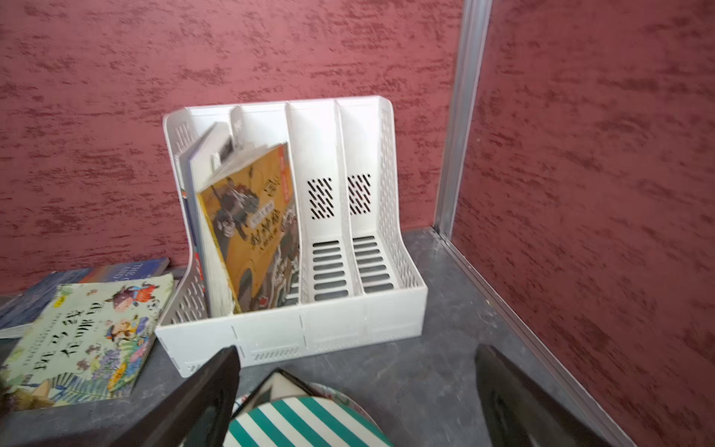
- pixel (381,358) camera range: 34.0 centimeters
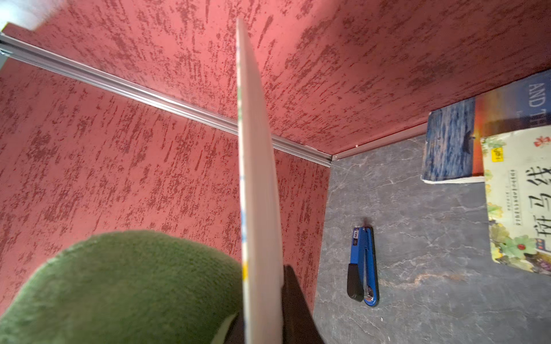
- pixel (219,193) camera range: 61.2 centimeters
